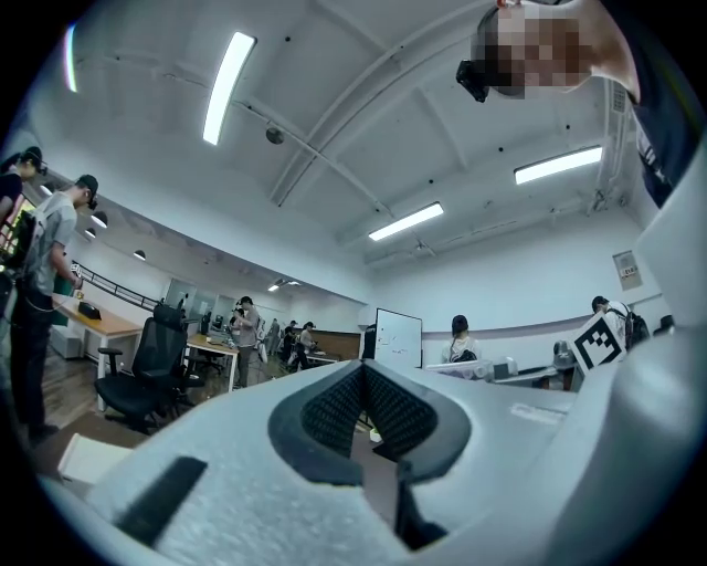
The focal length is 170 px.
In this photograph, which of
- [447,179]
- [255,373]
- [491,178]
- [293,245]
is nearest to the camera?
[491,178]

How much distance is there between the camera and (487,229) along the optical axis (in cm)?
225.4

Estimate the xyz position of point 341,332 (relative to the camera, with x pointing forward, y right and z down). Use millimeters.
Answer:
(4720, -424, 1489)

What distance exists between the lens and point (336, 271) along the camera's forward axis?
11.781 ft

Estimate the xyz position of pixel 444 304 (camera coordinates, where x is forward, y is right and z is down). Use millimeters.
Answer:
(2871, 1640, 434)

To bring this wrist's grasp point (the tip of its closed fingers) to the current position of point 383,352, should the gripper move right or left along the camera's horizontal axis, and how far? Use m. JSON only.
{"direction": "right", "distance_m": 0.389}

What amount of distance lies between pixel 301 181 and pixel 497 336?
13.024 feet

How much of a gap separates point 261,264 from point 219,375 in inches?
97.60

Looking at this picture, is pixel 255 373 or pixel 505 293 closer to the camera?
pixel 505 293

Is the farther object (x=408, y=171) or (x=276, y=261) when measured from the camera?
(x=276, y=261)

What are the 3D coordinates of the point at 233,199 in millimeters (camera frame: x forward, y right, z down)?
(2285, -2089, -1394)

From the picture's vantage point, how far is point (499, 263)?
7.571 feet

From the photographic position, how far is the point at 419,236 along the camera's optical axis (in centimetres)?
307.9

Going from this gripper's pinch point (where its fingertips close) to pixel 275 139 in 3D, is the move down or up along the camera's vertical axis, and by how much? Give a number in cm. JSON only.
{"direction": "up", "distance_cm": 142.6}

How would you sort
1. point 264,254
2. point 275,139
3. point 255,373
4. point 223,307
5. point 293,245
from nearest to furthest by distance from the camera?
point 275,139 → point 264,254 → point 293,245 → point 255,373 → point 223,307

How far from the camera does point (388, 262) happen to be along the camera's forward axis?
405.4cm

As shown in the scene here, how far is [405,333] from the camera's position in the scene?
2671 millimetres

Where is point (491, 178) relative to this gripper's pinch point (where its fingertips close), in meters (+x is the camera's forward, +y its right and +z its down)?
(1.519, 1.768, -1.413)

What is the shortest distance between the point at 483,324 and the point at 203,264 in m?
7.408

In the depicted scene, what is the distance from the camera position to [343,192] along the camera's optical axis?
8.618 ft

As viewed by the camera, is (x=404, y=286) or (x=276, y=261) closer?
(x=276, y=261)

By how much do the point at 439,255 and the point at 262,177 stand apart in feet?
12.141

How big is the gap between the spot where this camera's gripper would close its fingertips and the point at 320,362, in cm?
474.2

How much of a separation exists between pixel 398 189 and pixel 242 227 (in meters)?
2.617

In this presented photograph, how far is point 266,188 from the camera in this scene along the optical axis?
266.2cm

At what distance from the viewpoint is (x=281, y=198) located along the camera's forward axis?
107.11 inches

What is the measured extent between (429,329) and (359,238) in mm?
2259
